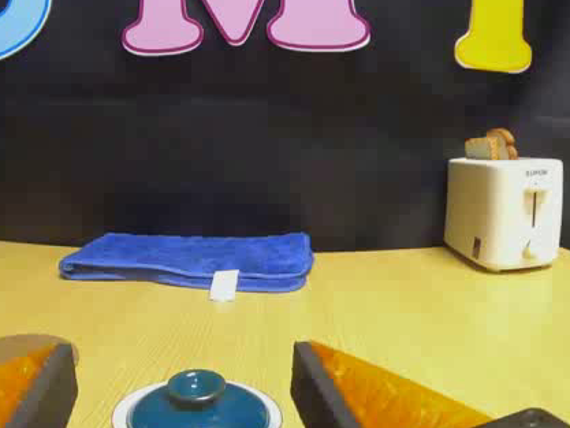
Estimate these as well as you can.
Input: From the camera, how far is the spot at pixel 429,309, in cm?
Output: I'd say 49.3 cm.
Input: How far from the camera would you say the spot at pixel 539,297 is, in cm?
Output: The spot at pixel 539,297 sits about 48.3 cm away.
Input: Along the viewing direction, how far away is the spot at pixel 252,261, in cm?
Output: It's 65.4 cm away.
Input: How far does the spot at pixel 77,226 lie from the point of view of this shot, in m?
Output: That's 0.749 m.
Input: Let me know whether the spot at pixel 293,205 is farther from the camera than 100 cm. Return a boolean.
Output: False
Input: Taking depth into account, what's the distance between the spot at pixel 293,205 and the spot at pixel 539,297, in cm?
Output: That's roughly 44.3 cm.
